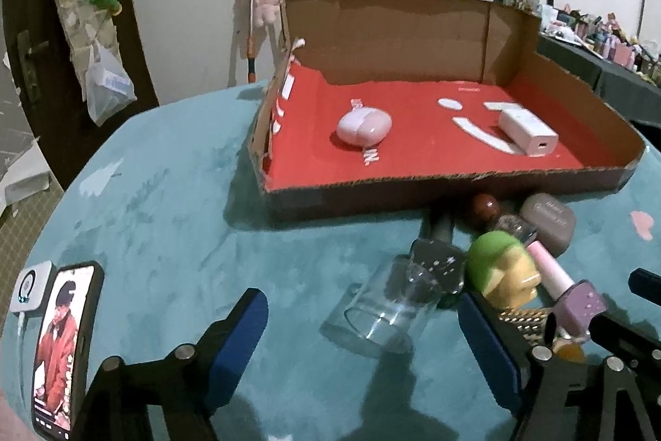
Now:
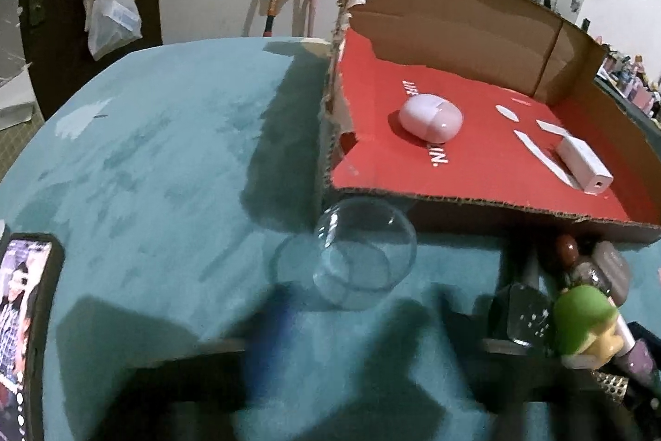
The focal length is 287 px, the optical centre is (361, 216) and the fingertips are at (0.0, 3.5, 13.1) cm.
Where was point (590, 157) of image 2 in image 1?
[529, 122]
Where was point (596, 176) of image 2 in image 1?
[535, 138]
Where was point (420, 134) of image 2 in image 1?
[353, 142]
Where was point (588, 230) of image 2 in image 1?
[521, 187]
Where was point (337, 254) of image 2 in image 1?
[286, 239]
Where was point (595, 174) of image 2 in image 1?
[533, 136]
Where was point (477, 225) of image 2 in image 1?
[402, 201]
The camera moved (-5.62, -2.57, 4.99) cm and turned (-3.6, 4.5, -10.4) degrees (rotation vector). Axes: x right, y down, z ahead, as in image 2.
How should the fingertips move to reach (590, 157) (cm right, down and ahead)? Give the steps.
Same point in image 1: (529, 122)
Lens distortion: too large to triangulate
Depth ≈ 22.0 cm
Right of the camera ≈ 23.5 cm
Down from the camera ≈ -6.0 cm
Offset = (right, down, depth) - fingertips = (23.5, -6.0, 22.0) - (0.0, 3.5, 13.1) = (23.5, -9.5, 8.9) cm
If I closed now, would that point be between the fingertips? no
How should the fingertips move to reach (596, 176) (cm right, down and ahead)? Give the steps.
Same point in image 1: (535, 138)
Lens distortion: too large to triangulate
Depth ≈ 20.6 cm
Right of the camera ≈ 22.7 cm
Down from the camera ≈ -3.8 cm
Offset = (right, down, depth) - fingertips = (22.7, -3.8, 20.6) - (0.0, 3.5, 13.1) = (22.7, -7.3, 7.5) cm
If I closed now, would that point be between the fingertips? no
